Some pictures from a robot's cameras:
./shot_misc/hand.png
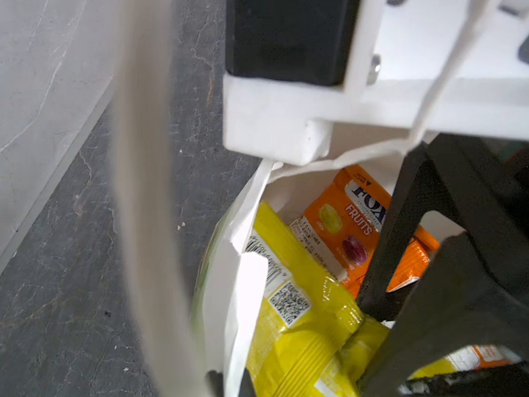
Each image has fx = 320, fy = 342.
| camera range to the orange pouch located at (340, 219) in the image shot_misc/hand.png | 20.4 cm. |
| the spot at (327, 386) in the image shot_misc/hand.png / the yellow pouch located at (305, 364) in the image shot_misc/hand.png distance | 1.1 cm. |
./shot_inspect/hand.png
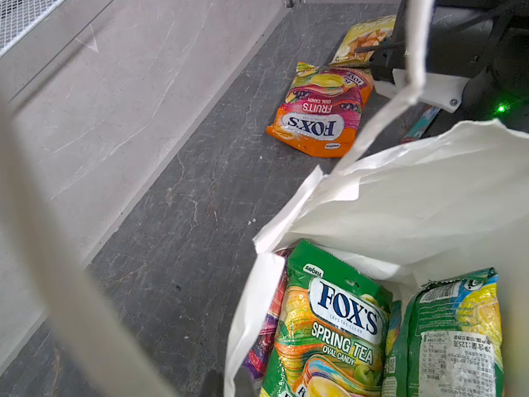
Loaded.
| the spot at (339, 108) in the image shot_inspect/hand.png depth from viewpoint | 47.9 cm. |
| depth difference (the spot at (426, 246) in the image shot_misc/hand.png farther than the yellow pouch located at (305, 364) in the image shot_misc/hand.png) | 2.8 cm. |
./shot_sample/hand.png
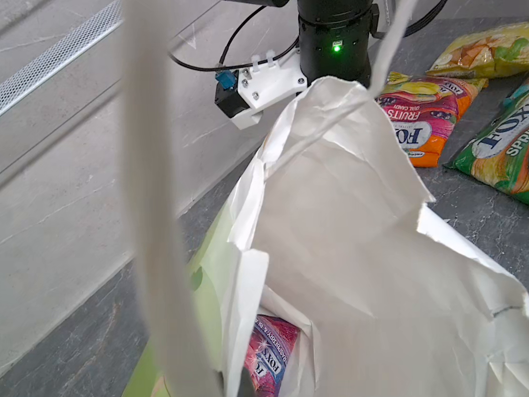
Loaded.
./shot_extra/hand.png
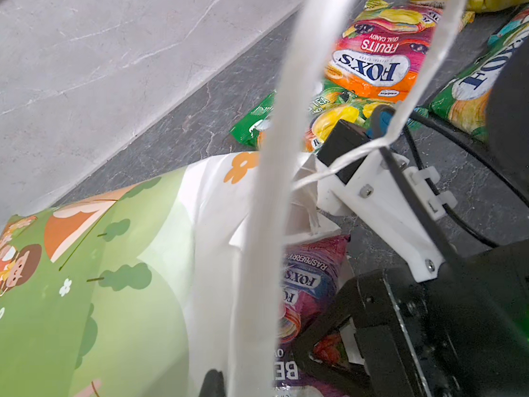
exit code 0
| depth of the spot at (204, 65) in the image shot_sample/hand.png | 53.7 cm. |
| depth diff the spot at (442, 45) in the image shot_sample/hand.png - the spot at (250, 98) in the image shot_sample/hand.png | 28.7 cm. |
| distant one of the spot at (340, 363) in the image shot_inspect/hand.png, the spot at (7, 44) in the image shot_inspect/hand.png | The spot at (7, 44) in the image shot_inspect/hand.png. |
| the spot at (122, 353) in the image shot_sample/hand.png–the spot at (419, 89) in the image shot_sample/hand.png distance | 53.5 cm. |
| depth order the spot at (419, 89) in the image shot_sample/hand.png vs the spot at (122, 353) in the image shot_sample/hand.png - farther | The spot at (419, 89) in the image shot_sample/hand.png. |
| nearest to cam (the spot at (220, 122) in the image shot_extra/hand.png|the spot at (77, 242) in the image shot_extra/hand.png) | The spot at (77, 242) in the image shot_extra/hand.png. |
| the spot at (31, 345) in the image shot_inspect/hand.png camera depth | 43.7 cm. |
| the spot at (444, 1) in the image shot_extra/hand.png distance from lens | 42.1 cm. |
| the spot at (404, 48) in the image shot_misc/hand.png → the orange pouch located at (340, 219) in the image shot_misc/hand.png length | 13.1 cm. |
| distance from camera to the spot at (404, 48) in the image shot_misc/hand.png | 8.2 cm. |
